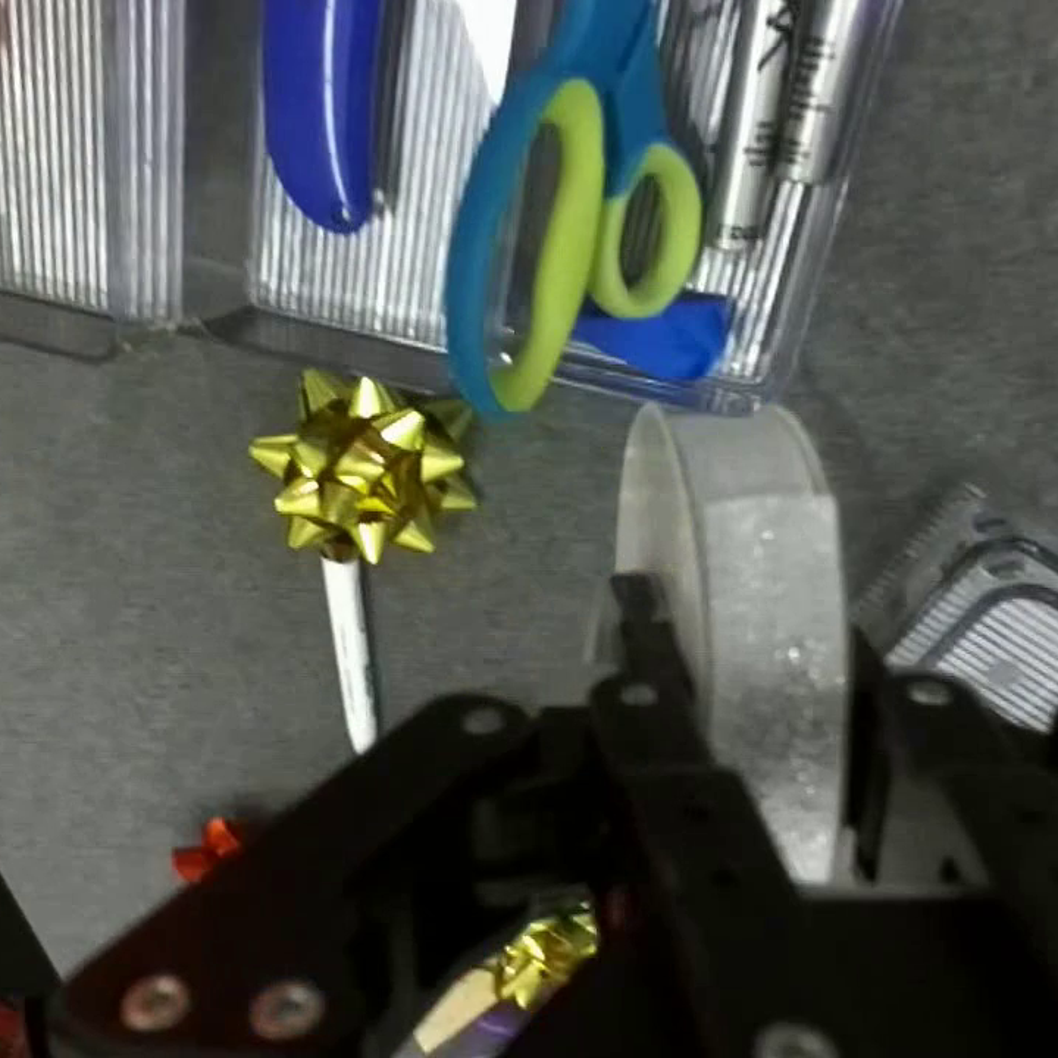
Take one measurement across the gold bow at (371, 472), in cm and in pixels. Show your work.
Real span ≈ 7.5 cm
Edges: (251, 455), (475, 487)
Span in the image = √((475 - 251)² + (487 - 455)²) = 226 px
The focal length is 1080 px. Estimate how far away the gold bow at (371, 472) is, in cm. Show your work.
Distance = focal length · real span / span in the image = 1080 · 7.5 / 226 = 35.8 cm
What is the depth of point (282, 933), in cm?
8.8
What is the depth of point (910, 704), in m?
0.126
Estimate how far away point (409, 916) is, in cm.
10.4
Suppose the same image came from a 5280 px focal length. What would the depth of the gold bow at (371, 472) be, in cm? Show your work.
Distance = focal length · real span / span in the image = 5280 · 7.5 / 226 = 175.2 cm
